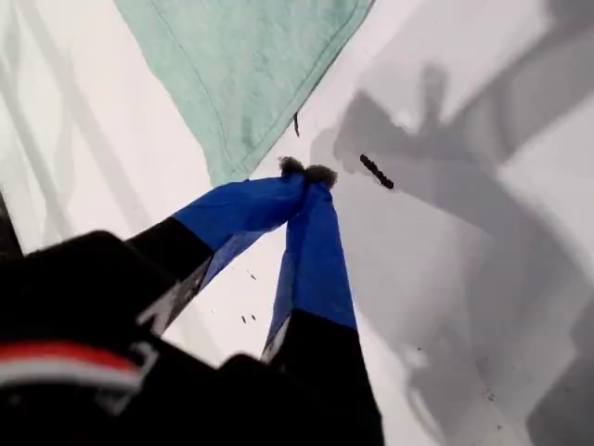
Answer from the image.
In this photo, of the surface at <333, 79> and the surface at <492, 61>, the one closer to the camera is the surface at <492, 61>.
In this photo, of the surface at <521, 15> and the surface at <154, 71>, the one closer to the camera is the surface at <521, 15>.
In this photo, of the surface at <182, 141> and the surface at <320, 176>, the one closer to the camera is the surface at <320, 176>.
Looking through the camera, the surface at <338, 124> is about fifteen centimetres away.
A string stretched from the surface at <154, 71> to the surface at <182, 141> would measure four centimetres.
